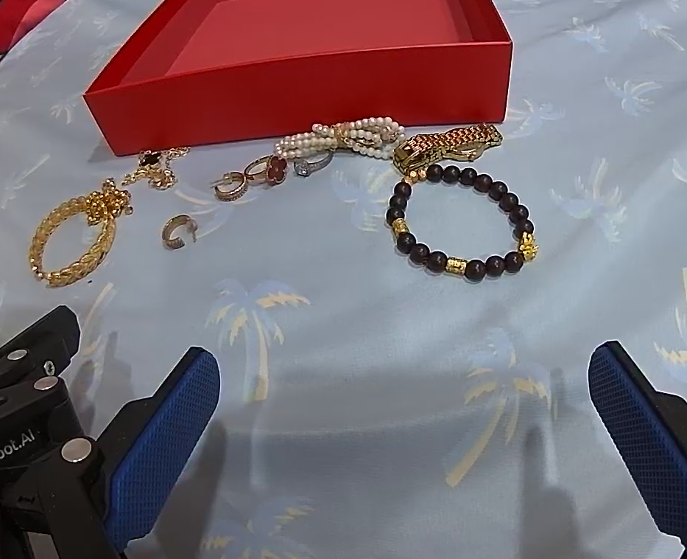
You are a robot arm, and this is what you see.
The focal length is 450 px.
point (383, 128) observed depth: 216 millimeters
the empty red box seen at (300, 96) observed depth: 222 millimeters
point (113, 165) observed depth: 258 millimeters
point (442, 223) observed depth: 194 millimeters
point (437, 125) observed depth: 231 millimeters
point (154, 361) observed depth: 177 millimeters
